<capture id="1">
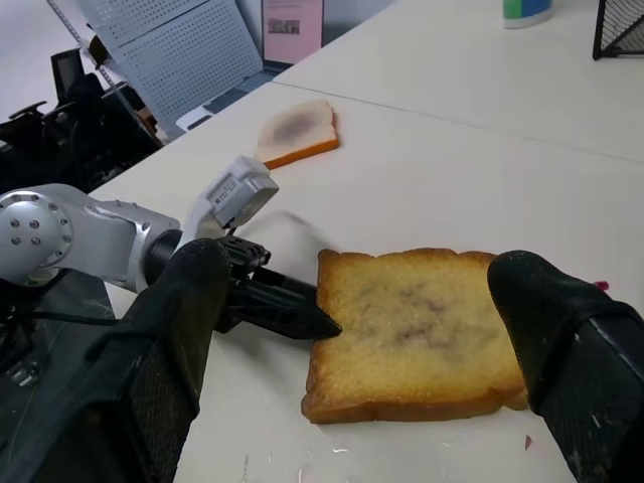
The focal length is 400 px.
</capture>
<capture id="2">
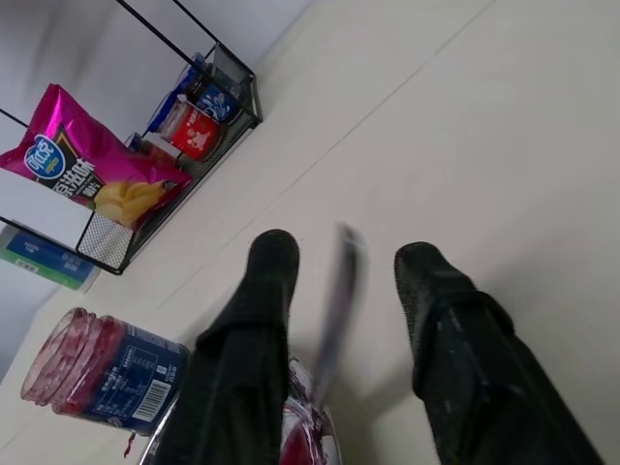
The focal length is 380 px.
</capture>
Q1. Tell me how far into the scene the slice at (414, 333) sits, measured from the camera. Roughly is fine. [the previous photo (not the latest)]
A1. Close to 235 mm.

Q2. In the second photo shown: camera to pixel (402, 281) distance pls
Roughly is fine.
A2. 94 mm.

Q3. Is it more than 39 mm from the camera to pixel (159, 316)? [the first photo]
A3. Yes.

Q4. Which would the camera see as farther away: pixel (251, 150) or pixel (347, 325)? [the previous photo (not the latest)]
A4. The farther one is pixel (251, 150).

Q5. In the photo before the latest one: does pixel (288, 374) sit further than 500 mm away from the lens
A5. No.

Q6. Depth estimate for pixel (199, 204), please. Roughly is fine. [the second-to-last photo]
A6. I'd say 260 mm.

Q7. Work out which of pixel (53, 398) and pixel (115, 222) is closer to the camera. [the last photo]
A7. Pixel (53, 398), I think.

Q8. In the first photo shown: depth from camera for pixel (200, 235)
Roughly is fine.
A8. That's 262 mm.

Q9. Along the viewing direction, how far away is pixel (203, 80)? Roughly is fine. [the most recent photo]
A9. 461 mm, roughly.

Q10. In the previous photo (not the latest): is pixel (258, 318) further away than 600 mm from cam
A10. No.

